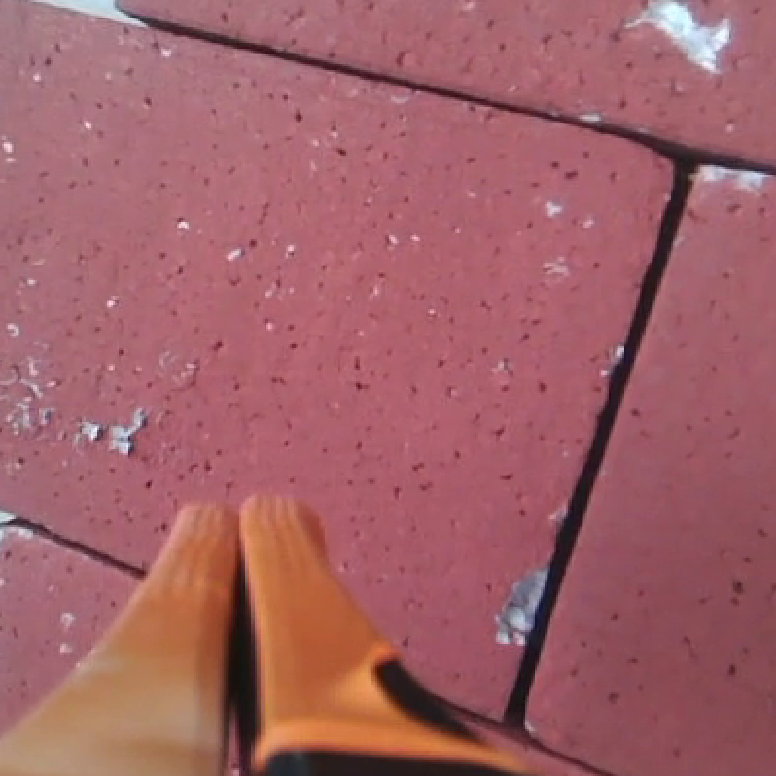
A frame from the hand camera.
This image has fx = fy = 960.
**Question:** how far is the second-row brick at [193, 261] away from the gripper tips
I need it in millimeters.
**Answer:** ~104 millimeters

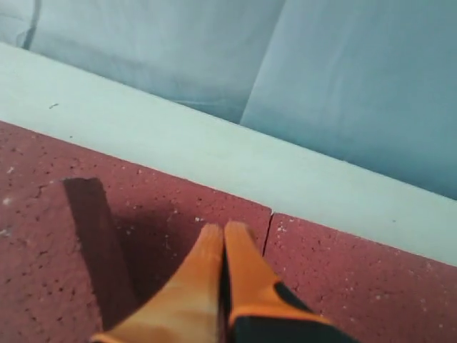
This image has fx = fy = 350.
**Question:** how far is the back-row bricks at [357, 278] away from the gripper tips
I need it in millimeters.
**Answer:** ~141 millimeters

